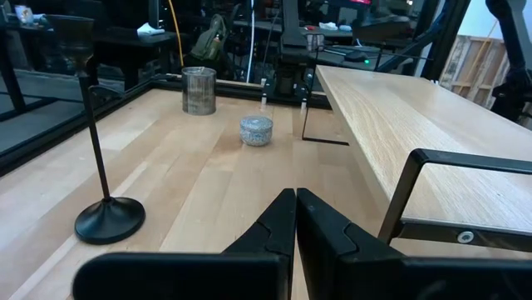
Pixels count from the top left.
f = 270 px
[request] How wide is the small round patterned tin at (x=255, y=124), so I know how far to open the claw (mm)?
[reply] 58 mm
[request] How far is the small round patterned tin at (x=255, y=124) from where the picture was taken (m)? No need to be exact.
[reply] 0.50 m
